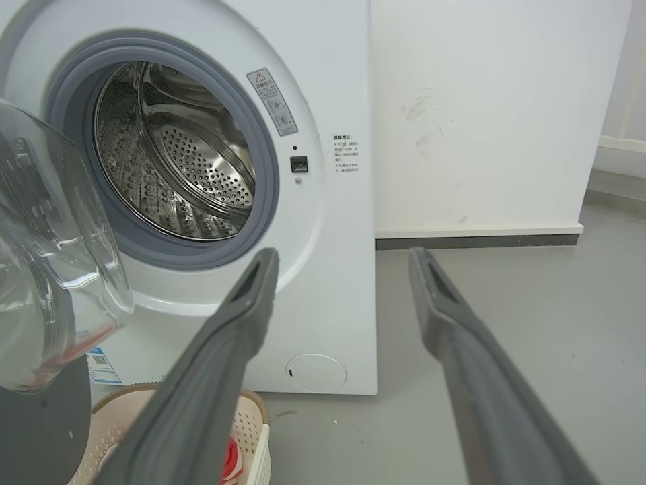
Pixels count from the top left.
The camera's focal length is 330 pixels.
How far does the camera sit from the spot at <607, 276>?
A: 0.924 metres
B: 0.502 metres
A

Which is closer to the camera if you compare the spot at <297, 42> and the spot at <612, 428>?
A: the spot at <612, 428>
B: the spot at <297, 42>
B

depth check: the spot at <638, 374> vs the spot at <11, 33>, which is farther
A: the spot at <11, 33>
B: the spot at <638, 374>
B

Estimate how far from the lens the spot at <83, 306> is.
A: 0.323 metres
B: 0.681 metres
A

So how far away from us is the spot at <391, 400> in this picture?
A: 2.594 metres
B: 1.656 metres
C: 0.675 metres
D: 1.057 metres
C

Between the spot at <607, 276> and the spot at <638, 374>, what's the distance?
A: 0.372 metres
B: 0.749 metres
A

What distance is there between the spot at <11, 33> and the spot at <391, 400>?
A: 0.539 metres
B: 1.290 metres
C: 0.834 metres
C

